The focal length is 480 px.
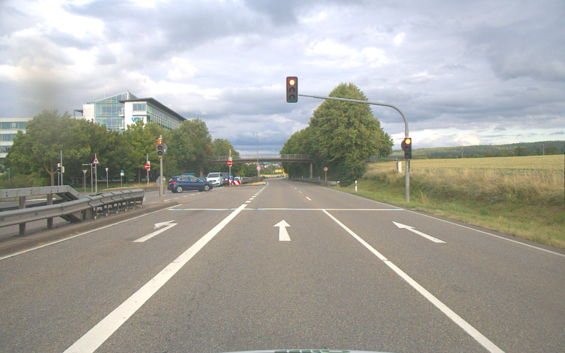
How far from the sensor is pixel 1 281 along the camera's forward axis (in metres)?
6.70

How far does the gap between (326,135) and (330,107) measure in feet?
12.6

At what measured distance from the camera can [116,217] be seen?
50.0 ft

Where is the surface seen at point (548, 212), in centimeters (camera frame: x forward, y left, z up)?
(1742, -958, -135)

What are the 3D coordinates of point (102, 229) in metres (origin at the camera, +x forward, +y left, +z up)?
(13.07, 5.07, -1.47)

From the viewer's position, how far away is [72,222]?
13928 millimetres

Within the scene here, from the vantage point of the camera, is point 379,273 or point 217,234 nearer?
point 379,273

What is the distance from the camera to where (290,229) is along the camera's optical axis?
1297 cm

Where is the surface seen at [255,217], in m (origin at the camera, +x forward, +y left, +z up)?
(16.61, 1.10, -1.46)

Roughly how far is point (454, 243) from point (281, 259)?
447cm

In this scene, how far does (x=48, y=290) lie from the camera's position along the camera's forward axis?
6256 millimetres

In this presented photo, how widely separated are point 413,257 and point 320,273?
8.11 ft

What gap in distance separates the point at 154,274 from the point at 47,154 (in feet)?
204

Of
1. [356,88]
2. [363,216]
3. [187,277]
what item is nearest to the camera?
[187,277]

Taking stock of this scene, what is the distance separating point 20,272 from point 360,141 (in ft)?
188

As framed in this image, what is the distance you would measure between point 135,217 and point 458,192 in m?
18.1

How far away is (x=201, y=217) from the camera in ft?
55.6

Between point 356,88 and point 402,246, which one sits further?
point 356,88

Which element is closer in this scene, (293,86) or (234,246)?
(234,246)

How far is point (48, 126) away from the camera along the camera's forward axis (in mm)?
62484

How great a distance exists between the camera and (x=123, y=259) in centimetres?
847

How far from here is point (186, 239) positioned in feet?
36.4

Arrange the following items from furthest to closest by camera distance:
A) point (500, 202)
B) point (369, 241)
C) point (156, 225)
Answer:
1. point (500, 202)
2. point (156, 225)
3. point (369, 241)
